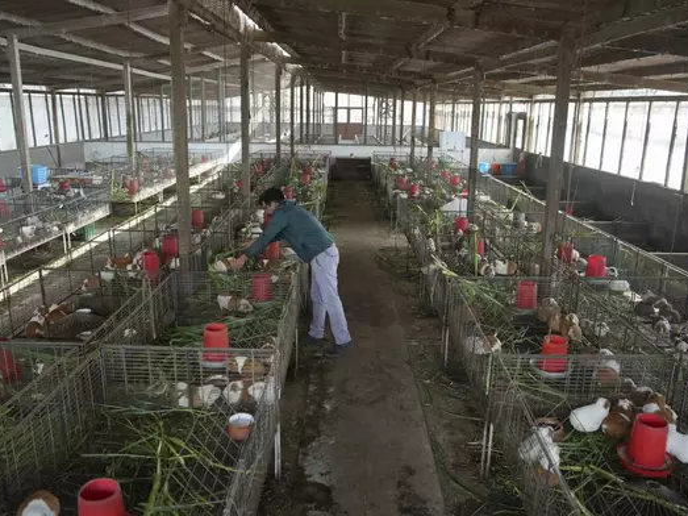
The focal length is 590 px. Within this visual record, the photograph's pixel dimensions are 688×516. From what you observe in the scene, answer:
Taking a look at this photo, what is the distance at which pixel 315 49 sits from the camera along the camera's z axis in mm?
14221

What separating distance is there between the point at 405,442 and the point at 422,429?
34cm

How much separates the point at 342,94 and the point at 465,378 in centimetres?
3204

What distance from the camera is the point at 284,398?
6626 mm

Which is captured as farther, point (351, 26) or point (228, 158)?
point (228, 158)

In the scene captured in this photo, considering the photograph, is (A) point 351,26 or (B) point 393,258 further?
(B) point 393,258

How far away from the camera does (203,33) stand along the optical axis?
15923mm

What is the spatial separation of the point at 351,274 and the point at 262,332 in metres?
5.69

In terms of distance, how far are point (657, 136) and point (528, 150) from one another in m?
10.00

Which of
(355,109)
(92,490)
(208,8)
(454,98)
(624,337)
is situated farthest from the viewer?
(355,109)

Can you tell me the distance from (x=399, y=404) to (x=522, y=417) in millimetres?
2489

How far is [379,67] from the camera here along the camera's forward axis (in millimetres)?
17317

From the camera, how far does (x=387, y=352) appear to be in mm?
7954

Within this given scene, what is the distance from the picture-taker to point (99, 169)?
1996cm

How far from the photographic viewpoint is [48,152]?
22.5 metres

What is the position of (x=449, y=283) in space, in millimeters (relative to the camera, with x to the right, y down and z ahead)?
(1226, 299, 6888)

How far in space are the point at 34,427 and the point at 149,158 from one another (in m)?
19.5

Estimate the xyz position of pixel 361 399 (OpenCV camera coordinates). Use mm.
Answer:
(192, 1577, 6611)

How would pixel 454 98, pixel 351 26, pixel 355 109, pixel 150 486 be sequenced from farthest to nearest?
1. pixel 355 109
2. pixel 454 98
3. pixel 351 26
4. pixel 150 486

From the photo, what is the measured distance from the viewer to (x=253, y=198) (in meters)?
12.8

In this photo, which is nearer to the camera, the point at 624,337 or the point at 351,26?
the point at 624,337

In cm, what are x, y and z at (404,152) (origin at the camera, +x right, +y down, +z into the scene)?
(258, -450, 2519)

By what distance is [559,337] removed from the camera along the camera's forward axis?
17.3 feet
